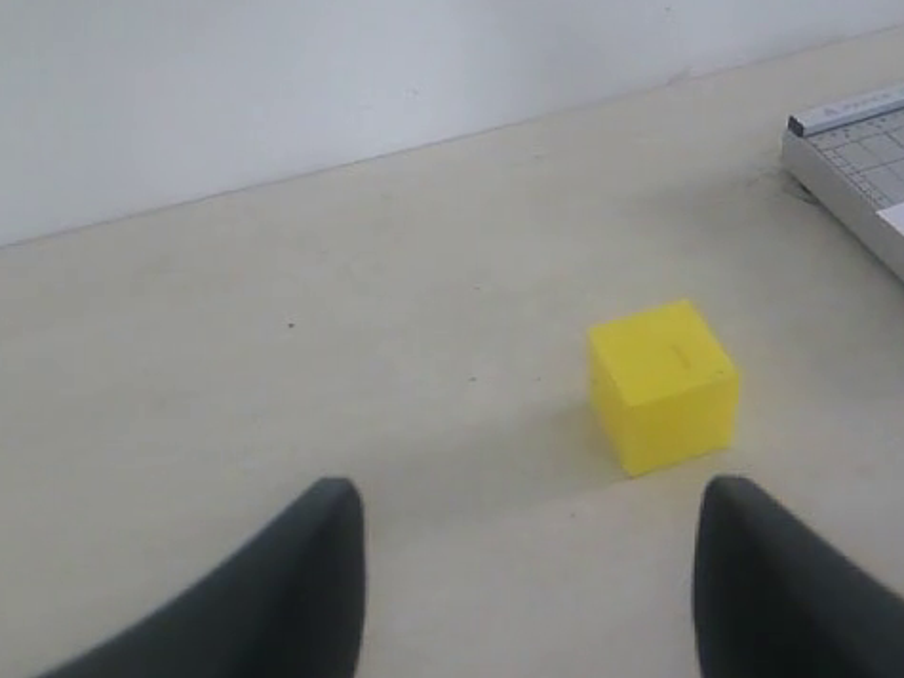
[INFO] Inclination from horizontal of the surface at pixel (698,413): 88 degrees
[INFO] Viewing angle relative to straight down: 45 degrees
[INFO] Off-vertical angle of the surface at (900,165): 89 degrees
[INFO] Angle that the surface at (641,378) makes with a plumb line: 89 degrees
